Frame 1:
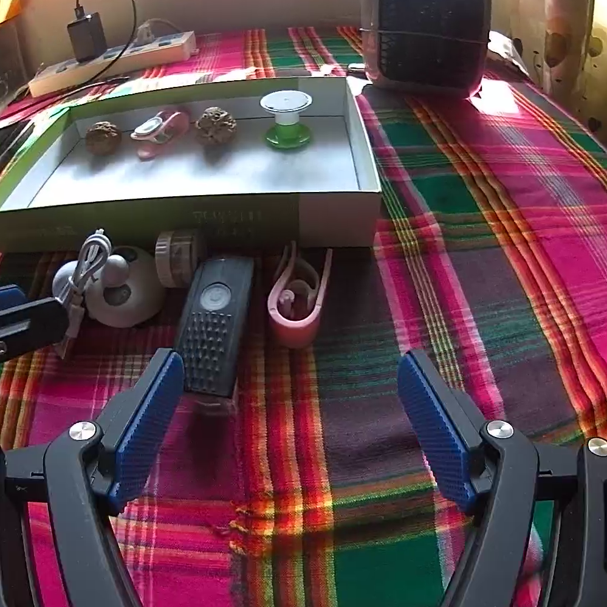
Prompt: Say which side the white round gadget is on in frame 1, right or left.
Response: left

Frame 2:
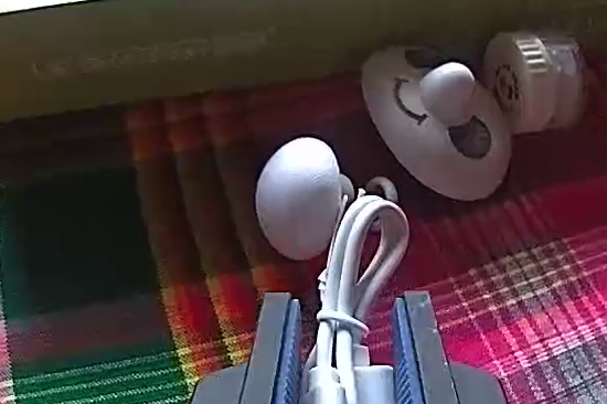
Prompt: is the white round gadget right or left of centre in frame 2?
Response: right

